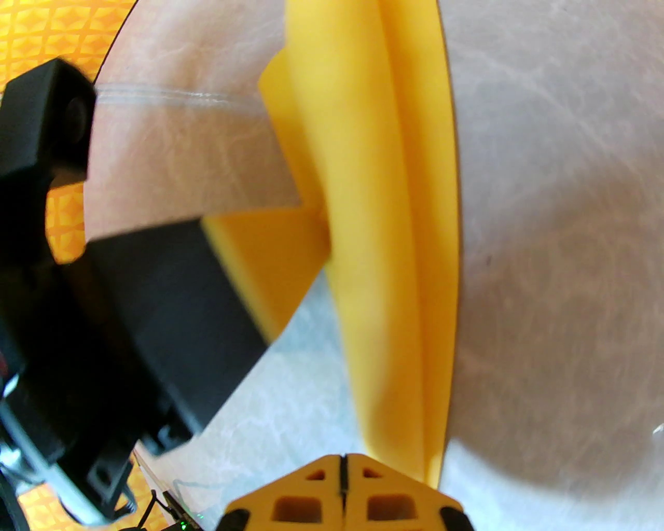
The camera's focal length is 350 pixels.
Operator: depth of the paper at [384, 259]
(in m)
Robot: 0.090
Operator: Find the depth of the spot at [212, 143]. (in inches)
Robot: 6.0
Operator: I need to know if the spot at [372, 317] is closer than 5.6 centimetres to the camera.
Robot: No
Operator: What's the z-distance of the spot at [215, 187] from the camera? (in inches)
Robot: 6.1
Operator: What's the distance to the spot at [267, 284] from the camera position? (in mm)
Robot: 83
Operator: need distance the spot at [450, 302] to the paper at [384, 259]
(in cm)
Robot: 2.1
